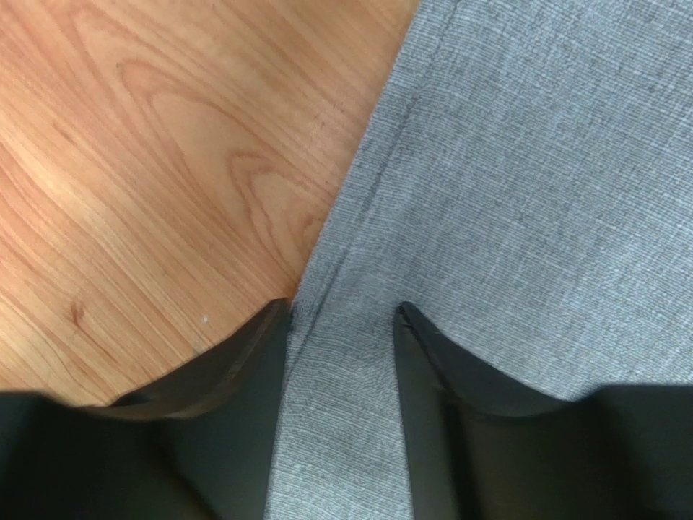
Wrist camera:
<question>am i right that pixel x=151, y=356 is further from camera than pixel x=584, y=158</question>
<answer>yes</answer>
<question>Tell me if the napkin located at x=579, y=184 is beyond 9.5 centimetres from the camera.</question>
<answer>yes</answer>
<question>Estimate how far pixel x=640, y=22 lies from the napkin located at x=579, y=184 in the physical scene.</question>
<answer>around 4.6 centimetres</answer>
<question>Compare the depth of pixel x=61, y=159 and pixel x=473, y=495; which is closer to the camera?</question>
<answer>pixel x=473, y=495</answer>
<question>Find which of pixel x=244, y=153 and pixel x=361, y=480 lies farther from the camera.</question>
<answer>pixel x=361, y=480</answer>
